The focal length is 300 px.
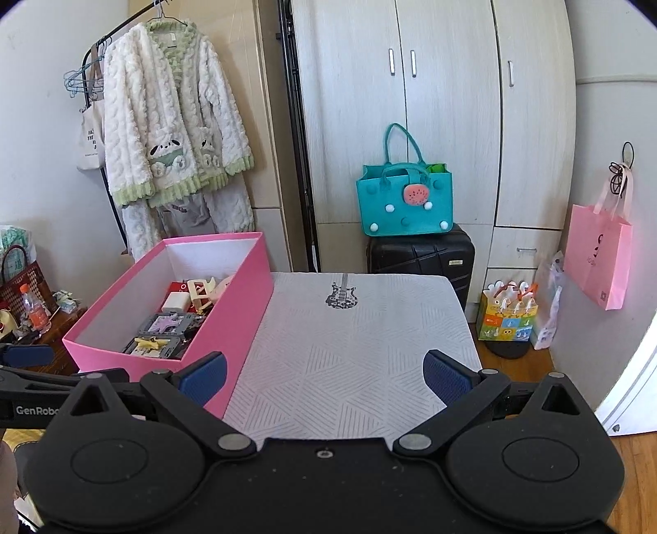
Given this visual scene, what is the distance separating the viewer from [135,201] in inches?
30.95

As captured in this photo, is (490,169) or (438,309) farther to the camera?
(490,169)

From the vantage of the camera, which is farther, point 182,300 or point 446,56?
point 446,56

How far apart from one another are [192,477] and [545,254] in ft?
4.735

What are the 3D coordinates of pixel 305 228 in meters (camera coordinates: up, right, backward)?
(0.228, -0.068, -1.201)

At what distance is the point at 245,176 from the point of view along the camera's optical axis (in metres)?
1.234

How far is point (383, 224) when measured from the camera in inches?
37.47

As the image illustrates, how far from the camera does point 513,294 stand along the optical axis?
112.2 centimetres

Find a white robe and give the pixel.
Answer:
(168, 132)

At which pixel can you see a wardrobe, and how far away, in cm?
(411, 123), 91.8 cm

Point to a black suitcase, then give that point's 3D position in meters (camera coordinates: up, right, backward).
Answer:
(421, 257), at (0.089, 0.314, -0.935)

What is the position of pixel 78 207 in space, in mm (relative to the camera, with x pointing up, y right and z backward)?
(361, -1126, -1042)

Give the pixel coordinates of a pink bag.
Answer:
[598, 255]

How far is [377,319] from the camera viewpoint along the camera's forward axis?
44.9cm

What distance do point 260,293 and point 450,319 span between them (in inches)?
11.51

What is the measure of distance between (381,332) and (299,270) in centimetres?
110.3

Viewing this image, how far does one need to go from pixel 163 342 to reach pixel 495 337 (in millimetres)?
1278

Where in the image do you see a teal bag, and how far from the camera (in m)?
[405,197], 0.873 m

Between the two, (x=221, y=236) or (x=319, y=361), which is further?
(x=221, y=236)

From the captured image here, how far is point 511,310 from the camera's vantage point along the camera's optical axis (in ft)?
3.616

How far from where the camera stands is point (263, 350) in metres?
0.416

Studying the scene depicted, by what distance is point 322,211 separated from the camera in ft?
3.773
